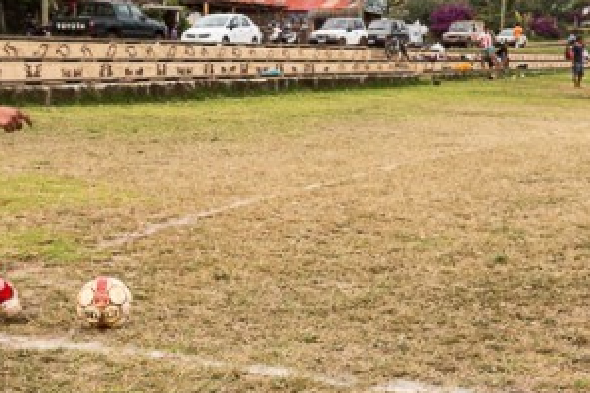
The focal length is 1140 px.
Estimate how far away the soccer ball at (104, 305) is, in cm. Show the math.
Edge pixels: (76, 300), (133, 300)
Real size: about 29.6 cm
Size in the image = 133 - 76 = 57 px
Depth = focal length * real size / size in the image = 1140 * 29.6 / 57 = 592.0 cm
